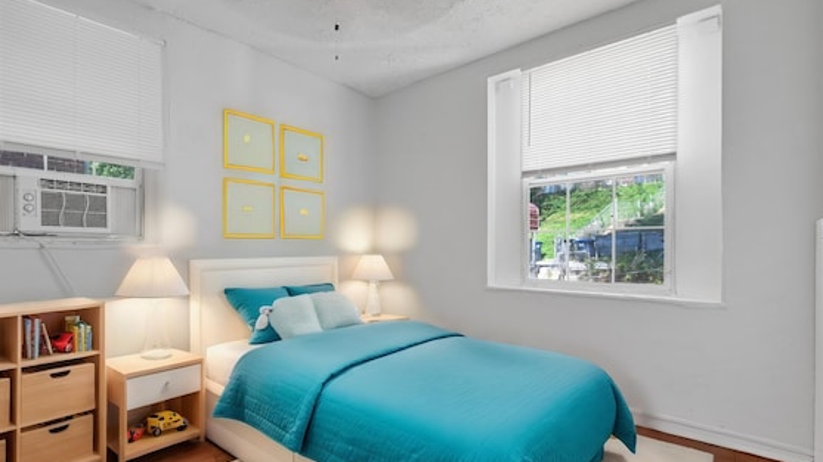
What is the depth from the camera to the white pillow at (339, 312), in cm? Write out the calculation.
Edges: (316, 314), (355, 305)
Actual span across the line of sight ≈ 28.8 cm
Span in pixels = sqrt((355 - 316)^2 + (314 - 305)^2) = 40 px
Focal length ≈ 430 px
Depth = focal length * actual span / span in pixels = 430 * 28.8 / 40 = 309.6 cm
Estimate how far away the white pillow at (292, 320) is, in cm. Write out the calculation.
Edges: (269, 321), (316, 311)
Actual span across the line of sight ≈ 31.4 cm
Span in pixels = sqrt((316 - 269)^2 + (321 - 311)^2) = 48 px
Depth = focal length * actual span / span in pixels = 430 * 31.4 / 48 = 281.3 cm
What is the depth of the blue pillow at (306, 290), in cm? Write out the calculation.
Edges: (286, 291), (334, 287)
Actual span across the line of sight ≈ 37.9 cm
Span in pixels = sqrt((334 - 286)^2 + (291 - 287)^2) = 48 px
Depth = focal length * actual span / span in pixels = 430 * 37.9 / 48 = 339.5 cm
